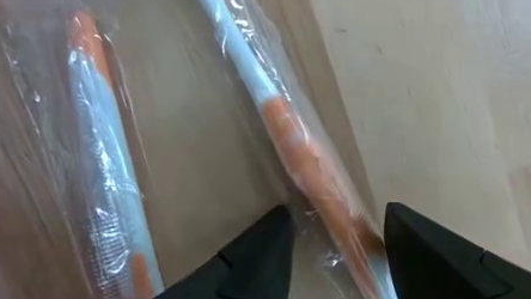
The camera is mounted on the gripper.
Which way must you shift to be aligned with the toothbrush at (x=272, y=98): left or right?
Left, no doubt.
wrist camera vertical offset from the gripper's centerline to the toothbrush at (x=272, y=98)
Approximately 3.4 centimetres up.
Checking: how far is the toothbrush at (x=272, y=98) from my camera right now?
About 10.1 centimetres.
